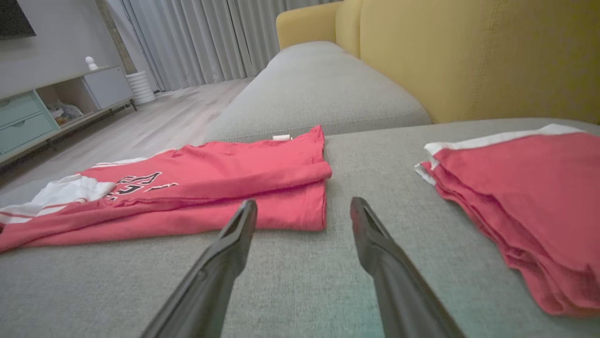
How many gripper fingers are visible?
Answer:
Two.
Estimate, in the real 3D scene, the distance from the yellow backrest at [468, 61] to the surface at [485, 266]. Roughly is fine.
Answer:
roughly 442 millimetres
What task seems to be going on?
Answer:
Folding clothes on a sofa.
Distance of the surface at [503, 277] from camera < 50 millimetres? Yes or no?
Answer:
no
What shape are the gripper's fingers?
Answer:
They are long and narrow, tapering towards the tips.
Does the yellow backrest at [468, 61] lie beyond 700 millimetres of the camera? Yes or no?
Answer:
no
